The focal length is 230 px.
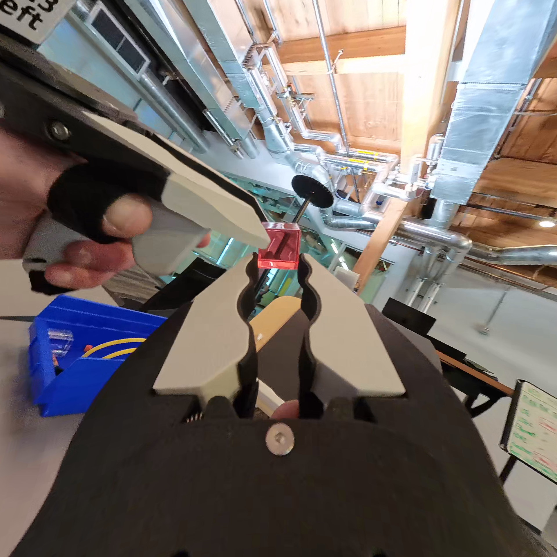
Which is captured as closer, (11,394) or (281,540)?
(281,540)

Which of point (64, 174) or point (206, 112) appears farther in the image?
point (206, 112)

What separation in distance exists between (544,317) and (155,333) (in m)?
5.119

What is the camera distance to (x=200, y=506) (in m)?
0.041

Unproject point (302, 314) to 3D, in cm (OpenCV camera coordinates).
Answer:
(5.1, 7.7, 49.2)

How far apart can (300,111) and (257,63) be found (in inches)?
29.01

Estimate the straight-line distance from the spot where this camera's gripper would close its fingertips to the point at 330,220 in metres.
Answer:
3.984

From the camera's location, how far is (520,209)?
9.712 feet

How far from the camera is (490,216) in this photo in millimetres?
3343

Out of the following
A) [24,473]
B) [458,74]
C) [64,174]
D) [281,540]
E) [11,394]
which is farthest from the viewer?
[458,74]

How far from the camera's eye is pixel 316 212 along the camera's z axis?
4.008 meters

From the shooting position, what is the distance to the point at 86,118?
0.088 m

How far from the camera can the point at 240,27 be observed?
7.385ft

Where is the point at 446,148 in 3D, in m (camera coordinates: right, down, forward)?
(1.272, -0.990, 1.774)

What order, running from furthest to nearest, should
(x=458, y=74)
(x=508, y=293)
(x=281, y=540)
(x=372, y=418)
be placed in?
1. (x=508, y=293)
2. (x=458, y=74)
3. (x=372, y=418)
4. (x=281, y=540)

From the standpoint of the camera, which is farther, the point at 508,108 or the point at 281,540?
the point at 508,108

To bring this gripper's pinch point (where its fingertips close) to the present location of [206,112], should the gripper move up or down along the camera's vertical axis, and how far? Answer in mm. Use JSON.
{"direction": "up", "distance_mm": 2406}

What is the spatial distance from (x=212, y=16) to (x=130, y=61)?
197.5 cm

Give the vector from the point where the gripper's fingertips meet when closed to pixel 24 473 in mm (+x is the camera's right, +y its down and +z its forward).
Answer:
(-282, 230, 106)

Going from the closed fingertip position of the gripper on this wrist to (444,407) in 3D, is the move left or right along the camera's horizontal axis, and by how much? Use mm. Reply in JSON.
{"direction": "right", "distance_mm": 42}

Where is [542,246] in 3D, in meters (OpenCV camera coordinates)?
(2.771, -0.334, 2.457)

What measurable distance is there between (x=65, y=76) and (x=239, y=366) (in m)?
0.158

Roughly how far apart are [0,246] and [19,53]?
0.311ft

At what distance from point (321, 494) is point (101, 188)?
0.128 m

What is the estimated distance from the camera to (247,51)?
2401 millimetres

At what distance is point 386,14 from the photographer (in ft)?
6.379

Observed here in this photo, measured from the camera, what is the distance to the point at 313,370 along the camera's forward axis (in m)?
0.071
